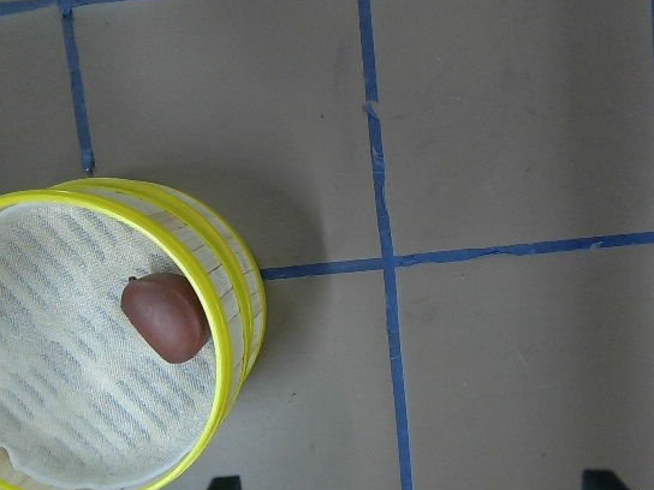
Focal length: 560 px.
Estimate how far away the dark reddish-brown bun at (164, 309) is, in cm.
37.7
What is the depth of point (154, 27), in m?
0.453
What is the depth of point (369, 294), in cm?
48.2
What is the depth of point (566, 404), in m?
0.495
